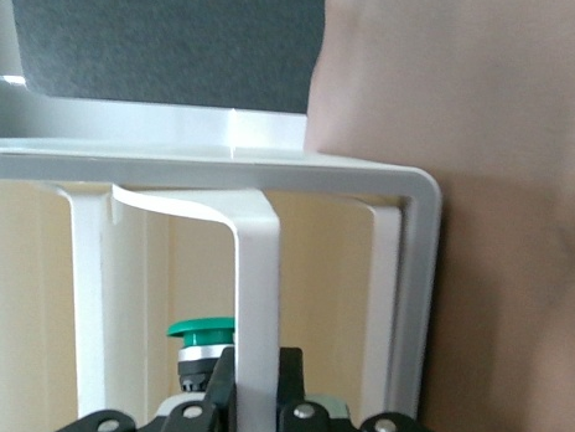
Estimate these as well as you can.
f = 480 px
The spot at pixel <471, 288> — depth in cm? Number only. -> 19.4
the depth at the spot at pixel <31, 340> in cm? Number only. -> 29.3
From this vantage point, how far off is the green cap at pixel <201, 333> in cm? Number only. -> 21.7
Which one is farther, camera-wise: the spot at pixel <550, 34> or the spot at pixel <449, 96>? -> spot at pixel <449, 96>
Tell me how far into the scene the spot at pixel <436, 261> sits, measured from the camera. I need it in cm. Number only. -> 22.7
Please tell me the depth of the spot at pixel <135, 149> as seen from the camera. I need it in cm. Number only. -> 25.3
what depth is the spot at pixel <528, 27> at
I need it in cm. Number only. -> 16.4
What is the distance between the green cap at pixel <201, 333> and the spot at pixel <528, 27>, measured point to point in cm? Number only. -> 17.8
